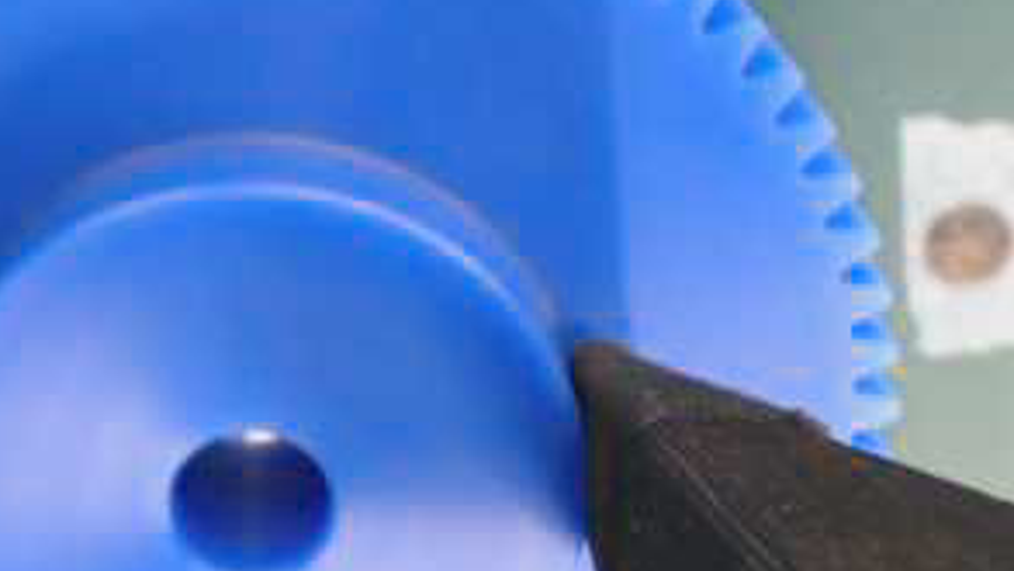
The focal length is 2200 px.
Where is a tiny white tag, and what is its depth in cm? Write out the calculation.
Pixel: (970, 174)
Endpoints: (975, 122), (975, 351)
Span in pixels = 351 − 122 = 229 px
Actual span ≈ 3.1 cm
Depth = focal length × actual span / span in pixels = 2200 × 3.1 / 229 = 29.8 cm
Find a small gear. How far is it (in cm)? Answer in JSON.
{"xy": [271, 278], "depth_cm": 15.0}
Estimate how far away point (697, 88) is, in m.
0.160
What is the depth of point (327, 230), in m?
0.148
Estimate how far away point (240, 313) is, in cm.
15.1
